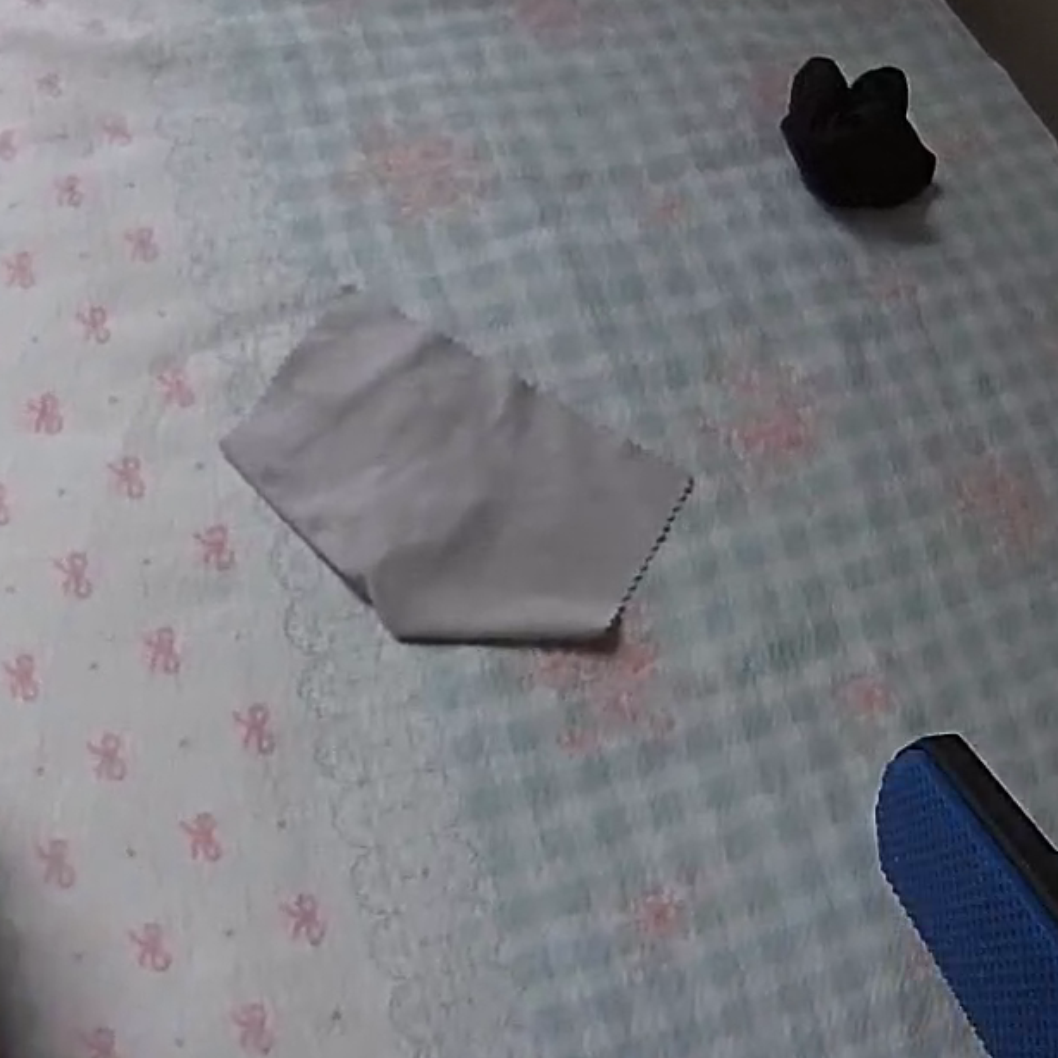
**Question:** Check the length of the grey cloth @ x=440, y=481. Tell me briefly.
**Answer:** About 14.1 centimeters.

